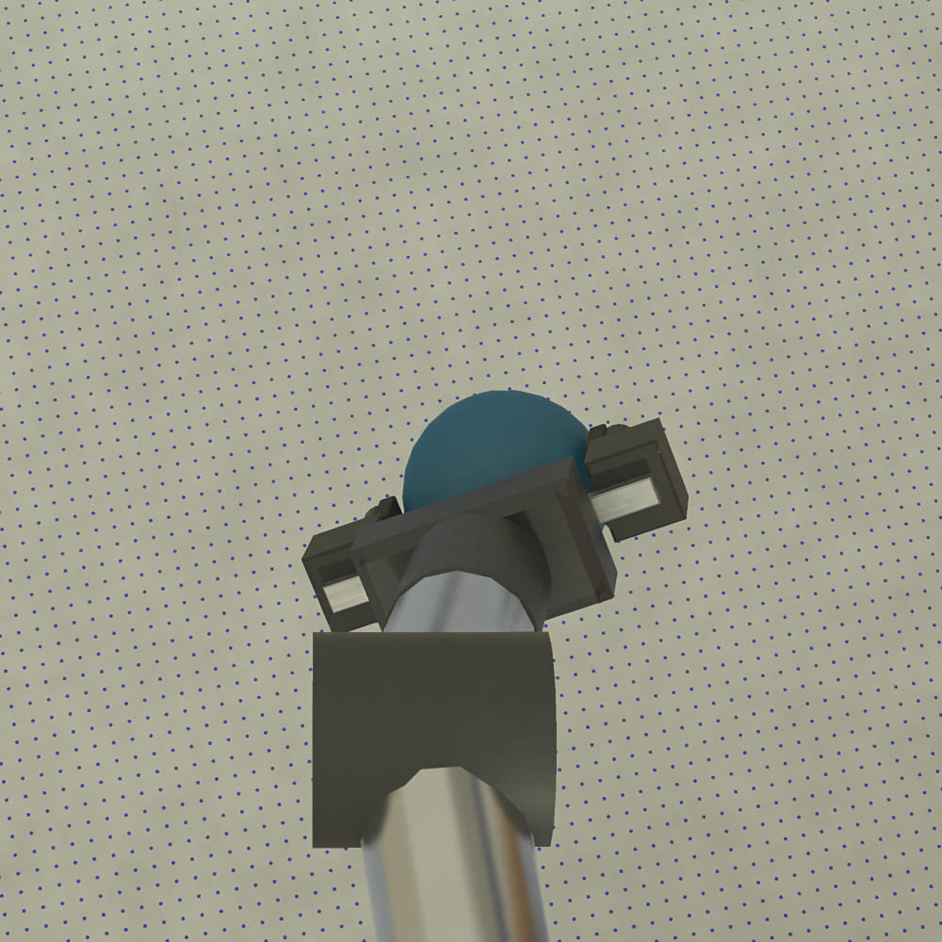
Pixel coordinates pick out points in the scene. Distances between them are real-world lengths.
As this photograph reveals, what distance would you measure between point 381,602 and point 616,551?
106.1cm

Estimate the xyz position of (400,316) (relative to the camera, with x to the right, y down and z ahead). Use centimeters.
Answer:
(-4.8, -10.6, 193.1)

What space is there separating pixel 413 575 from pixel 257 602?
108.7 cm

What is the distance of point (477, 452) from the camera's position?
2.859ft

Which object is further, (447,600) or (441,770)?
(447,600)

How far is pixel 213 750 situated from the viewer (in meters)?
1.815

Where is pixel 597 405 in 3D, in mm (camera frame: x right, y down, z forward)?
(87, -45, 1916)

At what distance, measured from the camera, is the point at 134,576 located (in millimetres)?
1854

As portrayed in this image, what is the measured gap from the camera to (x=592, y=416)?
1912 mm

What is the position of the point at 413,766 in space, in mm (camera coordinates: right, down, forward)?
(-14, 71, 675)

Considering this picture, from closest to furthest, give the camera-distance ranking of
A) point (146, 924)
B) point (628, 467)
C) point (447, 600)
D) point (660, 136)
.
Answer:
1. point (447, 600)
2. point (628, 467)
3. point (146, 924)
4. point (660, 136)

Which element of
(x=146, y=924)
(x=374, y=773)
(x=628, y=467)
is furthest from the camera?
(x=146, y=924)

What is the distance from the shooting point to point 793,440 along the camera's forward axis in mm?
1914

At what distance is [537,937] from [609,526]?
0.211 metres

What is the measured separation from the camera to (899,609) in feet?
6.152

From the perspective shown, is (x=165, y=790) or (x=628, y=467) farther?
(x=165, y=790)

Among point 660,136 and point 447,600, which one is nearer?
point 447,600

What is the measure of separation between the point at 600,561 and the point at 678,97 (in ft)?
4.021

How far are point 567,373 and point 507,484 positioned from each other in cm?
109.7

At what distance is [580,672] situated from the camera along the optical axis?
1.847 m

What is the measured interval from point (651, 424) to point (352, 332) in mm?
1078

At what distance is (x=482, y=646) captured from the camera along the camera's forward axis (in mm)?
690

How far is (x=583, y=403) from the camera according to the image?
1.916 m
